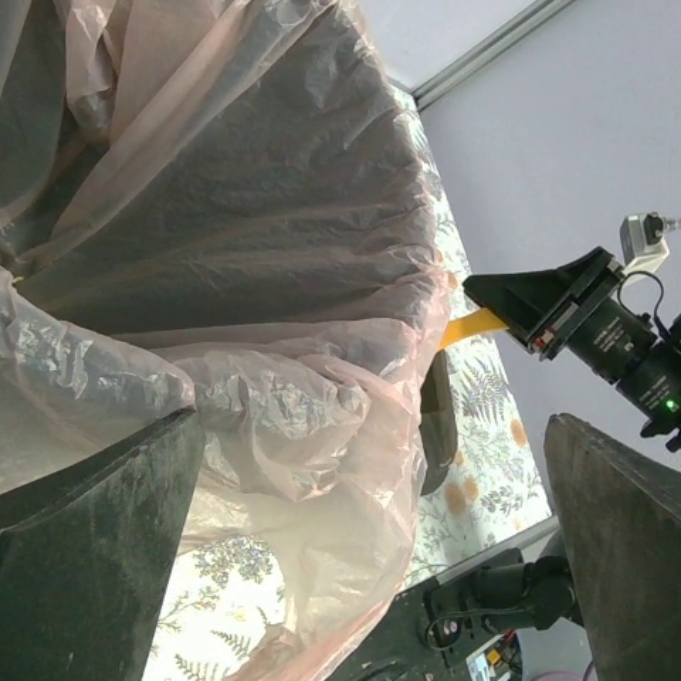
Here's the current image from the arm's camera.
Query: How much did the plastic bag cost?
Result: The photo can't tell me that.
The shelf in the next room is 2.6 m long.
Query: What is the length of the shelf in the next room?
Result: 2.6 m
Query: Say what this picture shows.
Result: An open, translucent pinkish plastic bag sits close to the camera, with a black robot arm holding something yellow at its edge.
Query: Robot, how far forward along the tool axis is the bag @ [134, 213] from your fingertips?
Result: approximately 18.1 cm
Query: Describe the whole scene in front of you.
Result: A thin, pale pink plastic bag fills much of the view, standing open above a surface with a leafy floral pattern. On the right, a black robotic arm with a small camera attached reaches in and holds a yellow item by the bag's rim. Dark gripper fingers show at the lower left and right, with plain pale walls behind.
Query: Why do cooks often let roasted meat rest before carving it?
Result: Resting helps the meat hold on to its juices when it is cut.
